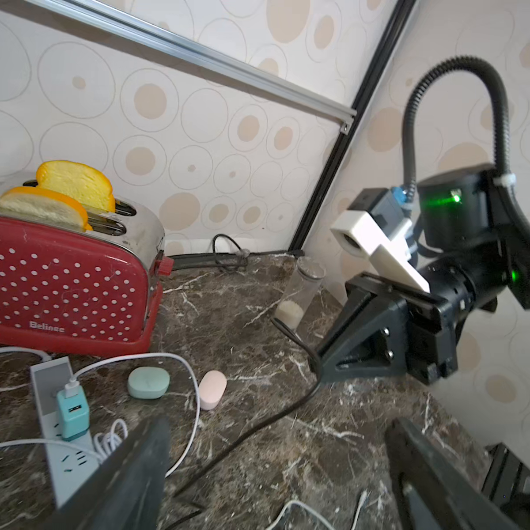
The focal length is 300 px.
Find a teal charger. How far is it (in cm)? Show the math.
Position in the image: (73, 409)
Edges: (69, 381), (77, 437)
Size in the image = sqrt((77 - 69)^2 + (437 - 381)^2) = 57 px
True size ≈ 6.5 cm
Distance from the camera = focal length * true size / size in the image = 300 * 6.5 / 57 = 34.2 cm
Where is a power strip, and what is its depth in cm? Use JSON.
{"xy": [73, 466], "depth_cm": 33.7}
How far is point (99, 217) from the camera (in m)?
0.435
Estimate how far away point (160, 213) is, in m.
0.712
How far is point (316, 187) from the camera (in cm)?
95.7
